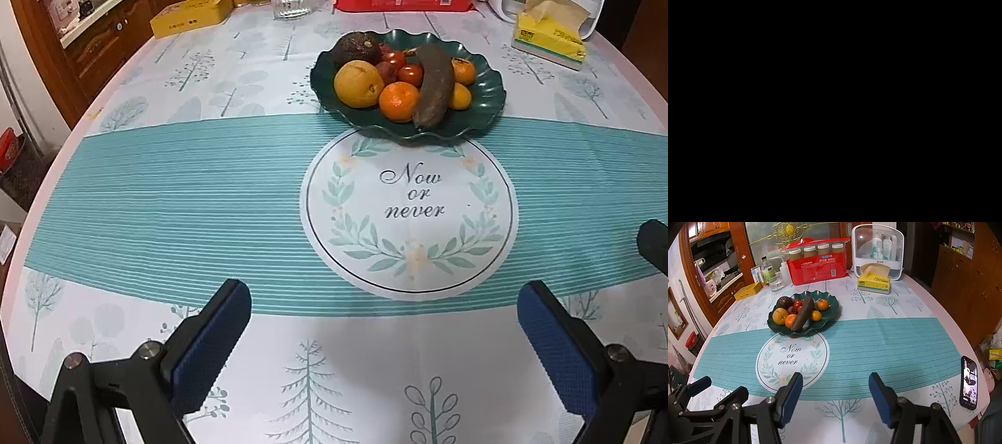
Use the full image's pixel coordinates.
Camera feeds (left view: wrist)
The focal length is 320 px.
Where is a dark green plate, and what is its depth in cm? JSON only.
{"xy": [487, 101], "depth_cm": 36.0}
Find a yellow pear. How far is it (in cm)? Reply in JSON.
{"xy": [358, 83], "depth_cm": 32.2}
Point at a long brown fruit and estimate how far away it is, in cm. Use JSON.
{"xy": [434, 84], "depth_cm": 30.8}
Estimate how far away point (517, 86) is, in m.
0.414
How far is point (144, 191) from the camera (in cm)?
28.1
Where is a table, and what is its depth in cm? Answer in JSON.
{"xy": [123, 215], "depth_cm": 26.1}
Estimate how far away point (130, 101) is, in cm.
38.3
